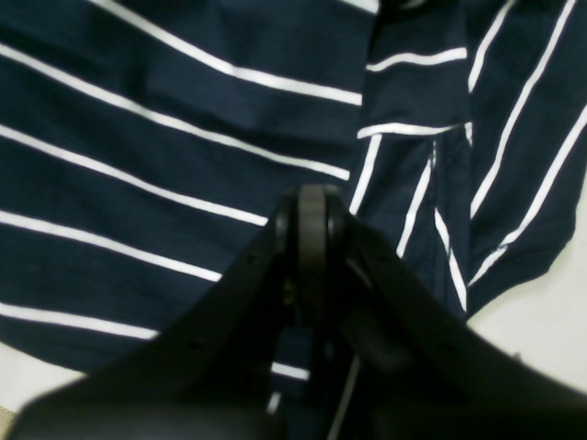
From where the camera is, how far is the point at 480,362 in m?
0.052

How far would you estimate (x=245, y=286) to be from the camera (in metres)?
0.075

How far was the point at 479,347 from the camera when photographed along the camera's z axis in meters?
0.056

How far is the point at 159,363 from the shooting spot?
55 millimetres

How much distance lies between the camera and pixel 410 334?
0.059 metres

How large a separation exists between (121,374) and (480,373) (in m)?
0.055

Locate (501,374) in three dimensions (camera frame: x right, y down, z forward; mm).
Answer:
(32, 24, 50)

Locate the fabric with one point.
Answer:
(108,123)

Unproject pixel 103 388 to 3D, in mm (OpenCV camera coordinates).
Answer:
(-27, 24, 50)

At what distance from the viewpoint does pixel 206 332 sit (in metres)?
0.062

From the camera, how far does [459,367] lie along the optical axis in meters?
0.052

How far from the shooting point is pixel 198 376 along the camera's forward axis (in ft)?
0.171
